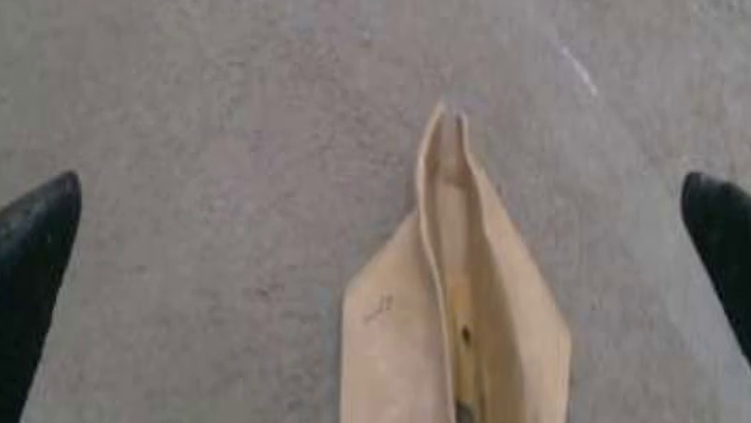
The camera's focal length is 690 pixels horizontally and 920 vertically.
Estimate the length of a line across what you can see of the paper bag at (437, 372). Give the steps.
Real span ≈ 9.5 cm
Opposite edges: (341, 372), (568, 372)
Span in pixels = 568 - 341 = 227 px
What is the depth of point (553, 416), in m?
0.27
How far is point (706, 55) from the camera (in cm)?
42.1
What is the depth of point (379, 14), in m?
0.38
